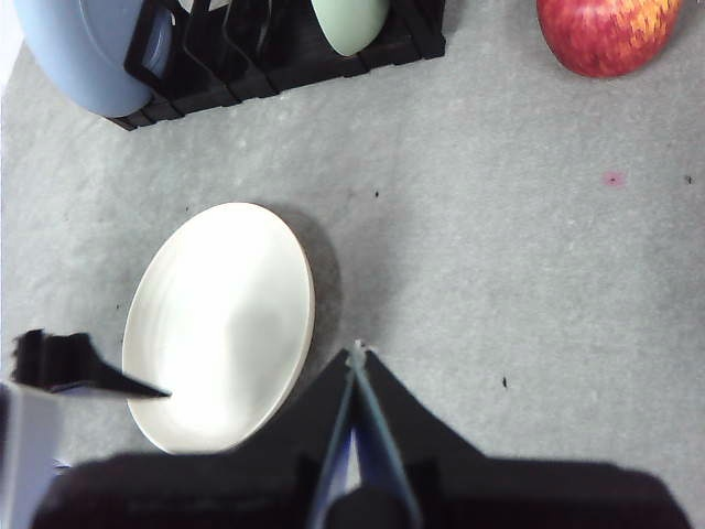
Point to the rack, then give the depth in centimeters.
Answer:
(288, 56), 46.5 centimeters

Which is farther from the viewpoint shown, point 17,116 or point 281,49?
point 17,116

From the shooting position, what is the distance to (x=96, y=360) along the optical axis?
0.306 metres

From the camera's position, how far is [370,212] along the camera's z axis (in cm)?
37.5

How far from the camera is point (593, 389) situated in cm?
26.5

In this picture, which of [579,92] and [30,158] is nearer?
[579,92]

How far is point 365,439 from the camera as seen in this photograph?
107 millimetres

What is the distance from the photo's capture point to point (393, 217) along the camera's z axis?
0.362m

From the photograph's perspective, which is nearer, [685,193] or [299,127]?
[685,193]

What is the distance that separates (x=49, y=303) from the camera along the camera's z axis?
0.573 m

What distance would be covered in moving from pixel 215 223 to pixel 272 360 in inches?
5.44

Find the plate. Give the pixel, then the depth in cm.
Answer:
(221, 320), 42.3 cm

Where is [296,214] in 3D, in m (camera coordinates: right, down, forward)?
(-0.054, -0.041, 0.415)

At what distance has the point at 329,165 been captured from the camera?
16.16 inches

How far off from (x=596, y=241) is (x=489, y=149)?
9.6 cm

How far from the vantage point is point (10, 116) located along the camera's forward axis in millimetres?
809

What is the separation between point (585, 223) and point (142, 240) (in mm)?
422

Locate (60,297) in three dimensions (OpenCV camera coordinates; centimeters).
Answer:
(-34.1, 3.9, 56.5)

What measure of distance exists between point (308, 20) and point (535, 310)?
342 mm
